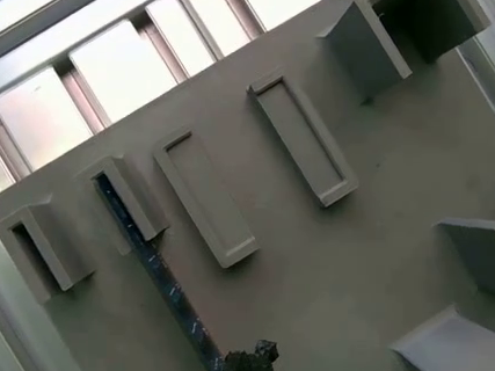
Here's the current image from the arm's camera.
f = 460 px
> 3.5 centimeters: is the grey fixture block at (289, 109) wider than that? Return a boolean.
False
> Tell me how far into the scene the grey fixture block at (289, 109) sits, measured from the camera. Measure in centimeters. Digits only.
18.6
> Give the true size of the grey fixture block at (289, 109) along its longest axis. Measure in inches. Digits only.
2.2
